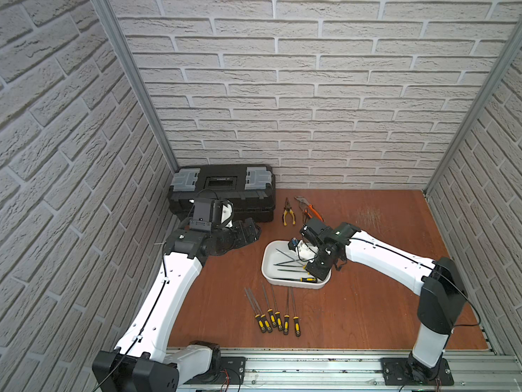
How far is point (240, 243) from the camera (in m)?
0.665
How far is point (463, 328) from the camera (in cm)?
84.8
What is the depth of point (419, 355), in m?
0.638
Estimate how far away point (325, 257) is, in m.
0.684
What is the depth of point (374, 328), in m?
0.839
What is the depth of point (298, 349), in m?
0.822
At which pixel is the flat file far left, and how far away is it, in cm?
(259, 318), 84.8 cm
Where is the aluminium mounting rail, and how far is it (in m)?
(267, 372), 0.768 m
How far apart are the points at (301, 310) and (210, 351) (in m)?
0.328
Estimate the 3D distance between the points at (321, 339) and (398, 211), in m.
0.655
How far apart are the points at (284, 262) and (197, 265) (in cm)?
51.1
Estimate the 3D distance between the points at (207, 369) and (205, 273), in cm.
38.6
